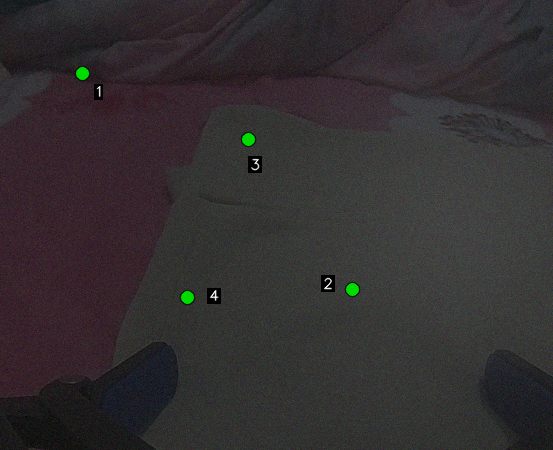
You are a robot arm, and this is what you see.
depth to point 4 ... 6.5 inches
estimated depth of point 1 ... 20.5 inches
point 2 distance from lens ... 6.6 inches
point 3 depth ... 10.4 inches
